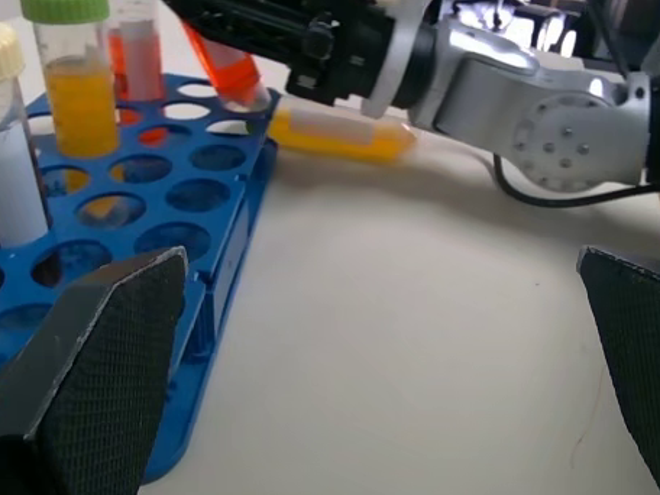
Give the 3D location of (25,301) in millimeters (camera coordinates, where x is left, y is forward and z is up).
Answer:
(102, 191, -18)

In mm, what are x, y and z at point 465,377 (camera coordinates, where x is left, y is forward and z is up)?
(-55, 235, -53)

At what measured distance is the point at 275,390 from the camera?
0.224 meters

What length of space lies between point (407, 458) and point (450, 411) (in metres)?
0.028

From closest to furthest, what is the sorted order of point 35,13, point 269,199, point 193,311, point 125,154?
point 193,311, point 35,13, point 125,154, point 269,199

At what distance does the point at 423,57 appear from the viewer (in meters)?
0.293

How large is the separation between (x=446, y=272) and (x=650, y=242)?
0.413 ft

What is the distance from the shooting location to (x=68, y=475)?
6.2 cm

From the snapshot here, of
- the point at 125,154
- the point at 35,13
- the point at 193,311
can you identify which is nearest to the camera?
the point at 193,311

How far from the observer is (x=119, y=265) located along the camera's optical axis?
0.086 metres

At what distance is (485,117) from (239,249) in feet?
0.491

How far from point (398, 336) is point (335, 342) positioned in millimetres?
28

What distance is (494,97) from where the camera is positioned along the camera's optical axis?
29.6 centimetres

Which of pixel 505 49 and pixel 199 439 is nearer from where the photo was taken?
pixel 199 439

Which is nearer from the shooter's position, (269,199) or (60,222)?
(60,222)

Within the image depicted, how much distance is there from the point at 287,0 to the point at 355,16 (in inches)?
1.64

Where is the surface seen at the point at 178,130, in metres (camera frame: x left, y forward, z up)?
(0.081, 0.303, 0.063)

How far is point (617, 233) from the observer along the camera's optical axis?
321mm

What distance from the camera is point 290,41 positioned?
28.4 centimetres

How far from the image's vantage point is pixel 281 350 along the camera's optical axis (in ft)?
0.785

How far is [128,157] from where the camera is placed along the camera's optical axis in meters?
0.274

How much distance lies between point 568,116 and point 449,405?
0.163 meters

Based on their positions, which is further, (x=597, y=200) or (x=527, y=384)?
(x=597, y=200)
